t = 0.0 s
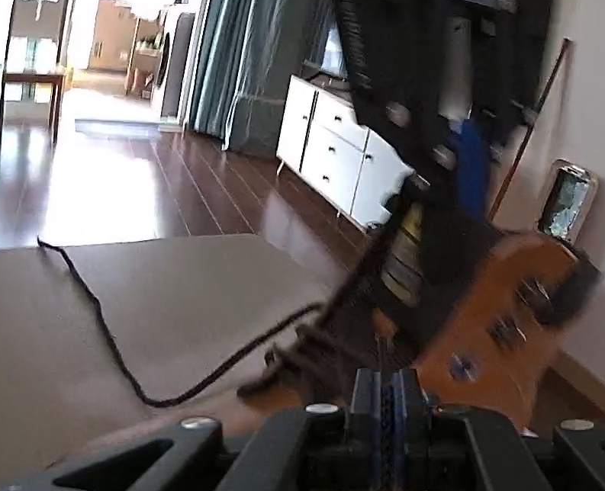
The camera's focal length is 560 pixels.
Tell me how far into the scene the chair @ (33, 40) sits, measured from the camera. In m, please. roughly 2.94 metres
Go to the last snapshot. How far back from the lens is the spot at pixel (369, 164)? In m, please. roughly 2.27 metres
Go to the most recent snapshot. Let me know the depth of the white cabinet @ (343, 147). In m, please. roughly 2.46 metres
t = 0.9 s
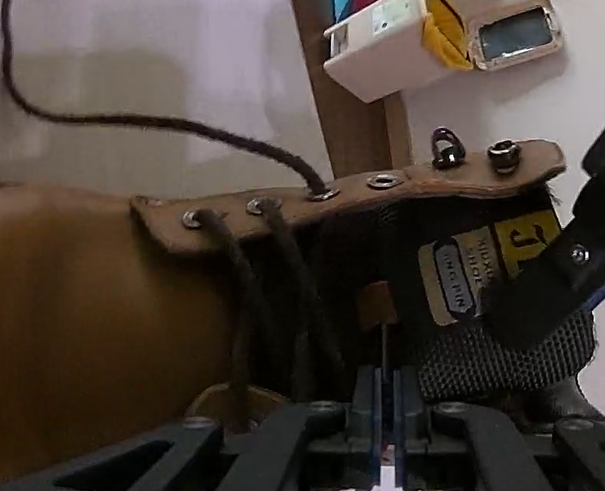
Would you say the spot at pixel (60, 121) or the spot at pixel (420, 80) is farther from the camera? the spot at pixel (420, 80)
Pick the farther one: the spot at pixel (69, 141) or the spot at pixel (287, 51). the spot at pixel (287, 51)
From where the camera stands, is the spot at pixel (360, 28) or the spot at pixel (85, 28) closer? the spot at pixel (85, 28)
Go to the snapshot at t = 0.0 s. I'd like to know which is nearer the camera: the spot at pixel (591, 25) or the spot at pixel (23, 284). the spot at pixel (23, 284)
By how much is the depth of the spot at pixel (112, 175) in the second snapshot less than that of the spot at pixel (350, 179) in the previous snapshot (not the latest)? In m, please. 2.14 metres
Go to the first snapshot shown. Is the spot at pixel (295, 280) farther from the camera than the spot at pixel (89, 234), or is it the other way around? the spot at pixel (89, 234)
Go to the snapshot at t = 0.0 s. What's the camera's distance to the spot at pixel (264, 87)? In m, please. roughly 3.28 metres
